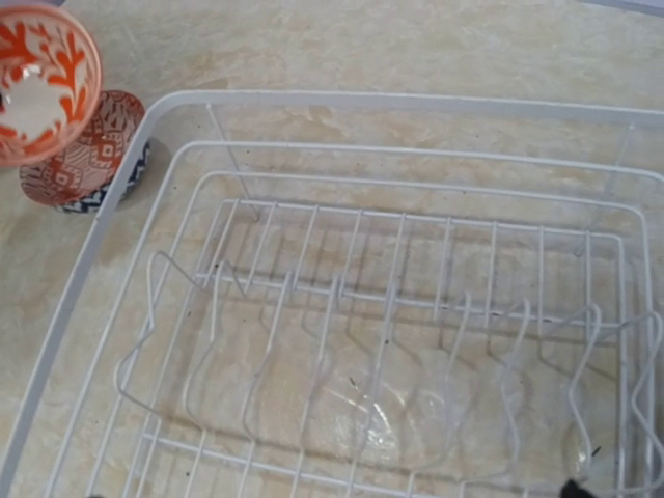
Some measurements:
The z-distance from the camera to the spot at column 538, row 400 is twenty-nine centimetres.
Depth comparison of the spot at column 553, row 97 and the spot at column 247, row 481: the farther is the spot at column 553, row 97.
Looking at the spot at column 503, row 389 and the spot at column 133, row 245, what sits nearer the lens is the spot at column 503, row 389.
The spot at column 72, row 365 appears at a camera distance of thirty-six centimetres.
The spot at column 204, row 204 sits forty-one centimetres from the camera.
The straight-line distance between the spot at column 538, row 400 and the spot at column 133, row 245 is thirty-one centimetres.
